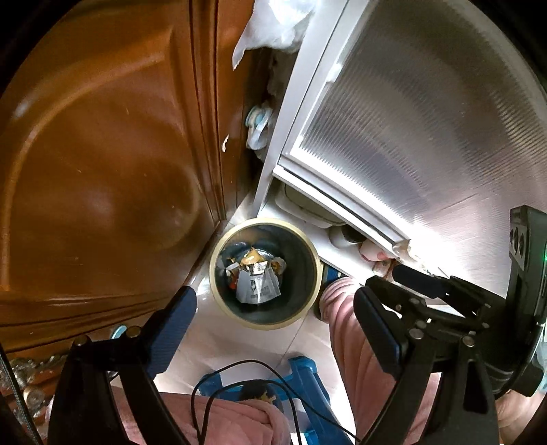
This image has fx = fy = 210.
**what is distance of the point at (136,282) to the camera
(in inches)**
9.2

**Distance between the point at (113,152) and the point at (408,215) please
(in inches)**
13.2

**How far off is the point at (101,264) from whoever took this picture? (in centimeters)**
14.3

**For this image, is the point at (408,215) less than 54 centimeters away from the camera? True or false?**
True

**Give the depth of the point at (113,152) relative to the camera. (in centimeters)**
10.0

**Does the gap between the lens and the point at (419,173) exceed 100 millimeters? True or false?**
True

